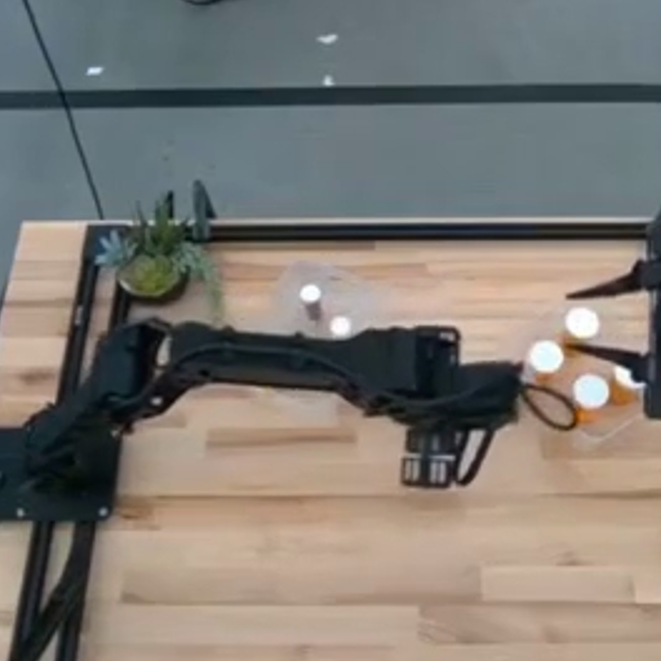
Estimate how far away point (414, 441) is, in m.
0.918
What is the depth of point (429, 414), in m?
0.743
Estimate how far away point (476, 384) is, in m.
0.757
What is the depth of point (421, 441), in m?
0.909
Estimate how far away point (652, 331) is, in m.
0.751
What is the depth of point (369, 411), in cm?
78.7
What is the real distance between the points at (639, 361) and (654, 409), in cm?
4.5
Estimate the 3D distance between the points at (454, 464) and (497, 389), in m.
0.151
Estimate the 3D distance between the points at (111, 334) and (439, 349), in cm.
30.7
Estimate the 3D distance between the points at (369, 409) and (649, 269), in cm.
29.8
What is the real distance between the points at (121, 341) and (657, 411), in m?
0.493
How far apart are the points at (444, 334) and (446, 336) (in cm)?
0.4
